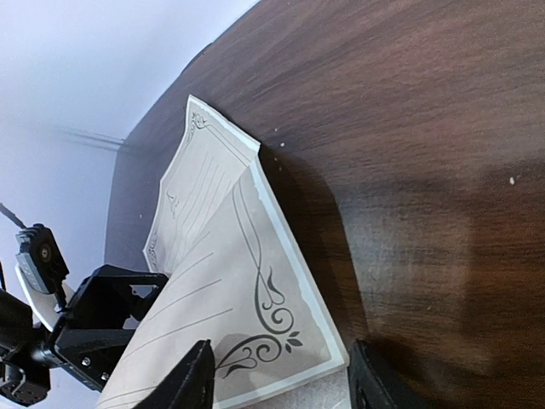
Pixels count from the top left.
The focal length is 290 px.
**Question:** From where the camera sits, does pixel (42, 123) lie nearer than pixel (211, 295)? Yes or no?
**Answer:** No

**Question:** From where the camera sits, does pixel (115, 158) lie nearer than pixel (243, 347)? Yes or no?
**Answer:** No

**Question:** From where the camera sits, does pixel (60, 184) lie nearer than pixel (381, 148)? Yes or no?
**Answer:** No

